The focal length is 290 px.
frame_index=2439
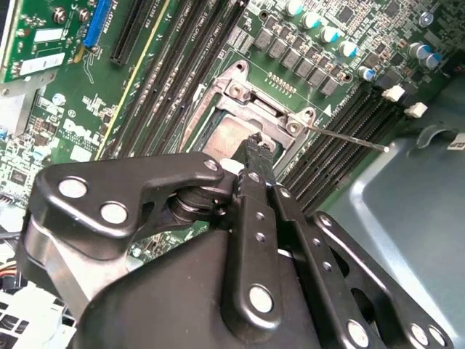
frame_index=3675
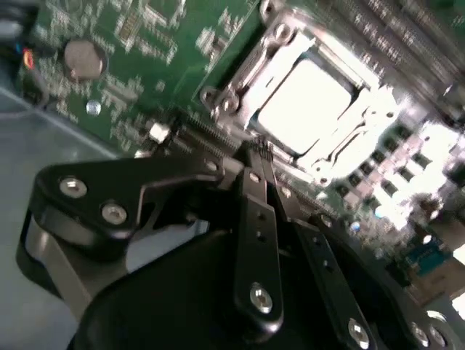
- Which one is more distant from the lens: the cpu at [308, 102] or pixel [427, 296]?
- Of the two, the cpu at [308, 102] and pixel [427, 296], the farther is pixel [427, 296].
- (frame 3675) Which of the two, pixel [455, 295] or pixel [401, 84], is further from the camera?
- Given pixel [455, 295] and pixel [401, 84], the farther one from the lens is pixel [455, 295].
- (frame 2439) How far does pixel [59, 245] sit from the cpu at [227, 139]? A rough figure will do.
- The segment joining the cpu at [227, 139] and pixel [59, 245] has a length of 14 centimetres.
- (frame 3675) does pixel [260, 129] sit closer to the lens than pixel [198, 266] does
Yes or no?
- no
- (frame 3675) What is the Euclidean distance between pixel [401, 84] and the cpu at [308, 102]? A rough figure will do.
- A string stretched from pixel [401, 84] to the cpu at [308, 102] would measure 6 centimetres.
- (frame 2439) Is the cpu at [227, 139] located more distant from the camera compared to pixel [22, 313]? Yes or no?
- no
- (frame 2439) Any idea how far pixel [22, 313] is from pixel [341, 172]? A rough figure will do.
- Pixel [341, 172] lies at a distance from pixel [22, 313] of about 28 centimetres.
